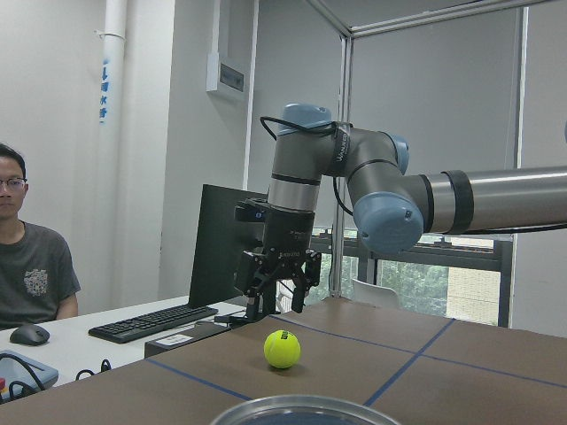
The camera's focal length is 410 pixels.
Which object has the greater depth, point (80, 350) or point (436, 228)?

point (80, 350)

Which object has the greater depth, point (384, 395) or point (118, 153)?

point (118, 153)

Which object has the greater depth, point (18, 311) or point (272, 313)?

point (18, 311)

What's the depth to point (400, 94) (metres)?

2.44

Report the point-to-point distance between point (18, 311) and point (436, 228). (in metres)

1.49

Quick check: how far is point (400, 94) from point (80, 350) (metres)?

2.12

